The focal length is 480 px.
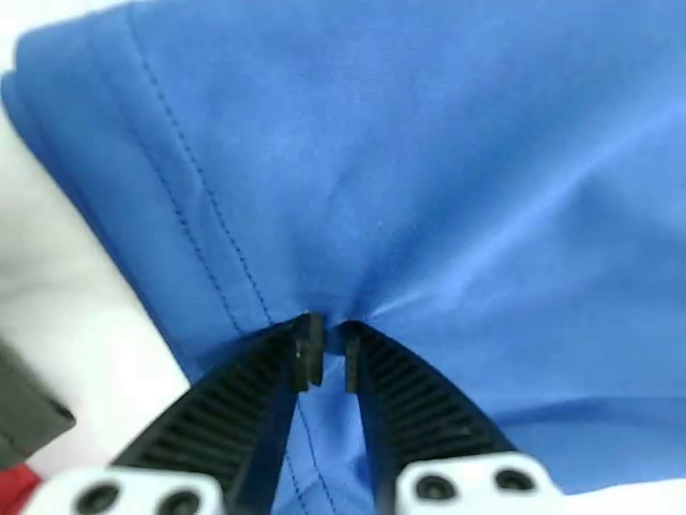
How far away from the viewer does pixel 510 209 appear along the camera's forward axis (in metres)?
0.118

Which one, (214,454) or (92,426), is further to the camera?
(92,426)

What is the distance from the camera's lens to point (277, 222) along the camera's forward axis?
0.114 metres

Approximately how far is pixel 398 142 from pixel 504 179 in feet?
0.090

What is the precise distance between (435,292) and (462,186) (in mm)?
29

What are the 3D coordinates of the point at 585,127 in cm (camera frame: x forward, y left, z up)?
(11.2, -5.6, 3.0)

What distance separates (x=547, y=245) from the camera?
5.10 inches

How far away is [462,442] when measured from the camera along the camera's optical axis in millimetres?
83

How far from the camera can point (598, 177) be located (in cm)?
11.9

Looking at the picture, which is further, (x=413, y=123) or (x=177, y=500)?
(x=413, y=123)

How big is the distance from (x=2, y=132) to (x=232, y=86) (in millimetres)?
44

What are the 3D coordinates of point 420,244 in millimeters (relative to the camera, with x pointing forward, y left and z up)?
(122, -20, 3)

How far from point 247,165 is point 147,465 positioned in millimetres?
62

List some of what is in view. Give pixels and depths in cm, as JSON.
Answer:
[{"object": "blue shirt", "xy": [429, 161], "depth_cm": 11.5}]

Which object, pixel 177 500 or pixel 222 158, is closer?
pixel 177 500

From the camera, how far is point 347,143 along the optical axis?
0.110 metres

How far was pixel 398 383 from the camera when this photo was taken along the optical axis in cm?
9.8

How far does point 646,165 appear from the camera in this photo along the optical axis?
0.118 meters
